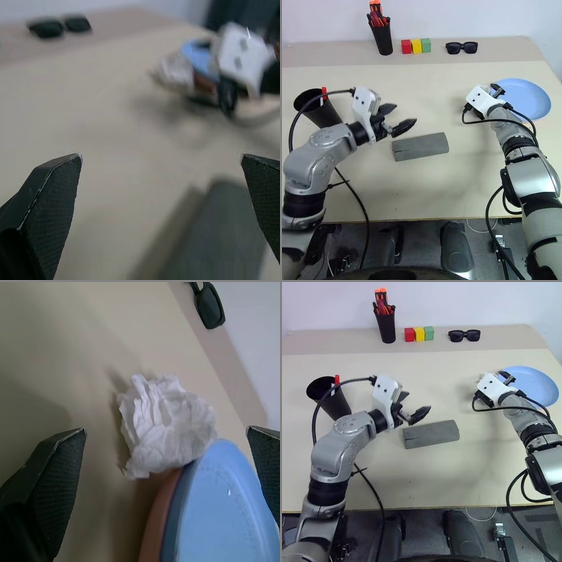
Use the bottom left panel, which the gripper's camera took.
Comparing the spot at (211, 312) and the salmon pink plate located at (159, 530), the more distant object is the spot at (211, 312).
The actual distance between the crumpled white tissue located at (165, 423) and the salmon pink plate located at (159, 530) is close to two inches.
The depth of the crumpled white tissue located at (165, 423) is five inches.
